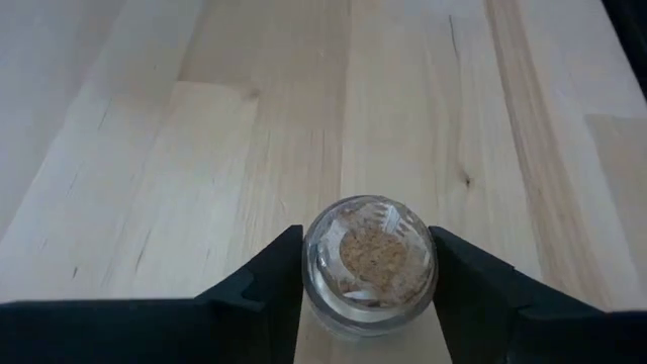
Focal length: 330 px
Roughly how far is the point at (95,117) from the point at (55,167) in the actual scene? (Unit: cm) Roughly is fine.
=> approx 3 centimeters
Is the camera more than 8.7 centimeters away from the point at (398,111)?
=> Yes.
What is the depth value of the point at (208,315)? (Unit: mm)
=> Roughly 41 millimeters from the viewpoint.
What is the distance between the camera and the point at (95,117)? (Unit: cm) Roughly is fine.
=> I'd say 16 centimeters.
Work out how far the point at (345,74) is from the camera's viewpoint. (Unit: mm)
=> Somewhere near 189 millimeters.
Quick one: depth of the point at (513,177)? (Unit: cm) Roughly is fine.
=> 17 centimeters.
